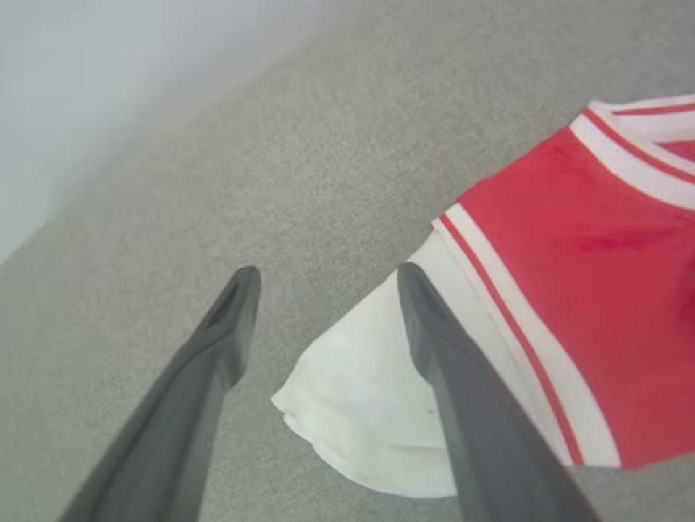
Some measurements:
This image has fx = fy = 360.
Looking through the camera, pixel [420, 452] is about 17.5 cm away.
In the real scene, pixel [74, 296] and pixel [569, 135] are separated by 37.8 cm, point to point.
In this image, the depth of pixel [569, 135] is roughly 20.1 cm.
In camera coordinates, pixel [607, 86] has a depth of 20.6 cm.
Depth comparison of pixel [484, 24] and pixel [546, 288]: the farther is pixel [484, 24].
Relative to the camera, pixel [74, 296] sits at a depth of 28.5 cm.
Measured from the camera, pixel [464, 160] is 21.8 cm away.
